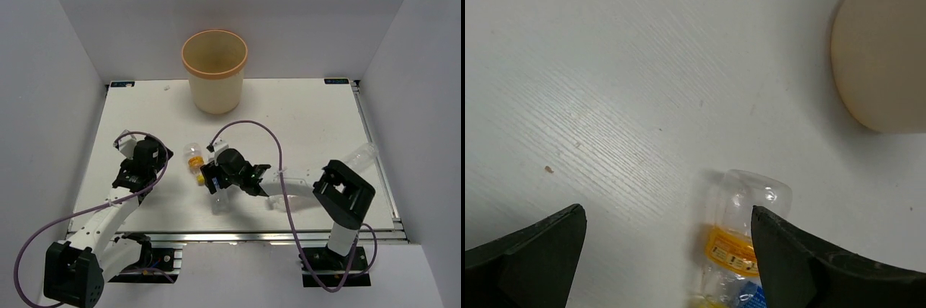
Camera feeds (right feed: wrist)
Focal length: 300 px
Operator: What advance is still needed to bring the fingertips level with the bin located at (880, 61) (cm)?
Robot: I'd say 21.8 cm.
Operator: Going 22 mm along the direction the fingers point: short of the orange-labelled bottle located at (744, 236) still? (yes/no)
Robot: Yes
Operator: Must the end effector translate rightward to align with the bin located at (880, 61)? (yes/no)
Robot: Yes
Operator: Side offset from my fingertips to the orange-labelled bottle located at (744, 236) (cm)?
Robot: That's 6.4 cm right.
